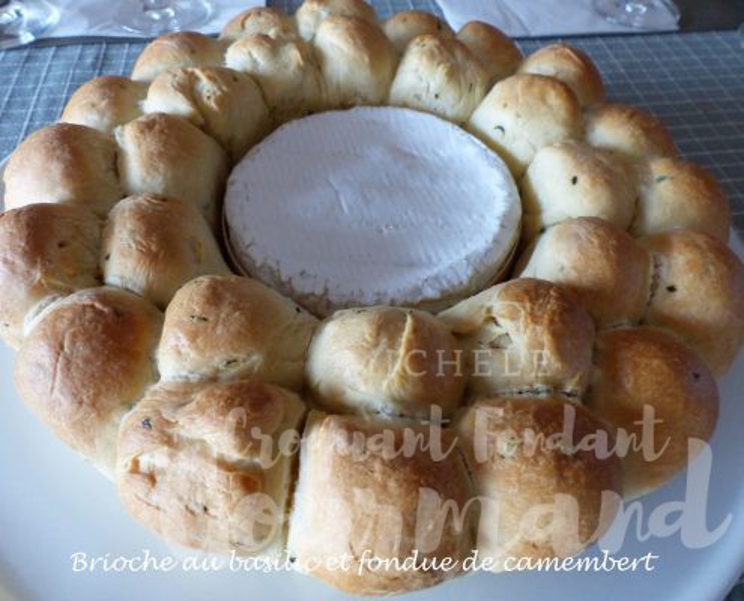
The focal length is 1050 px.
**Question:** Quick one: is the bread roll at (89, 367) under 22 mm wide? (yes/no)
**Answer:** No.

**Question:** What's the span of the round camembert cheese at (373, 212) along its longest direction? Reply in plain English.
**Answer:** It's about 110 mm long.

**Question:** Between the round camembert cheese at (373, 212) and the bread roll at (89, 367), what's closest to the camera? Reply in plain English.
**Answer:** Should be the bread roll.

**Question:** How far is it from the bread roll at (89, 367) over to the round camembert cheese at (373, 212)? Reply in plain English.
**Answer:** It comes to 126 mm.

